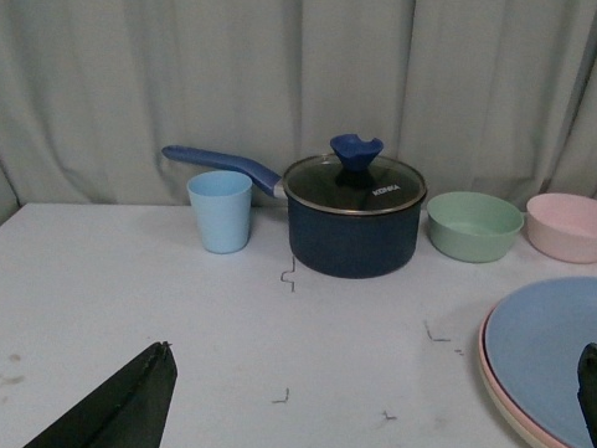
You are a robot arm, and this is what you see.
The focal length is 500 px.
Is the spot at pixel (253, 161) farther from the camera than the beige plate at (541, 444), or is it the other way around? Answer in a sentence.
The more distant is the spot at pixel (253, 161).
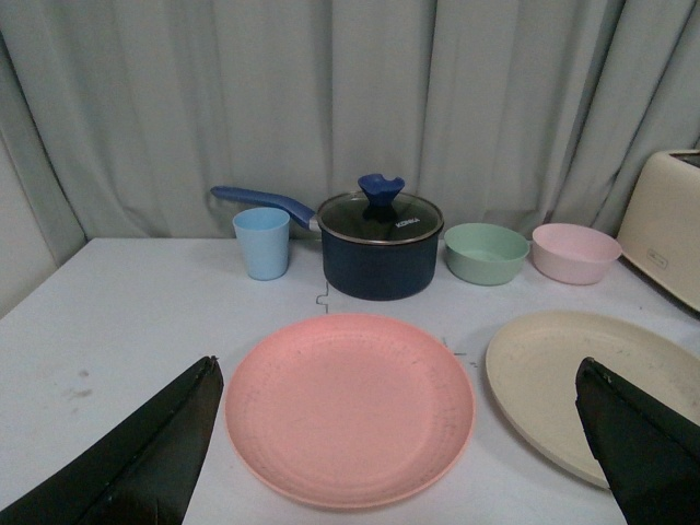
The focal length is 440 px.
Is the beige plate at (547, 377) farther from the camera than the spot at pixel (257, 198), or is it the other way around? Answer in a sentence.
The more distant is the spot at pixel (257, 198).
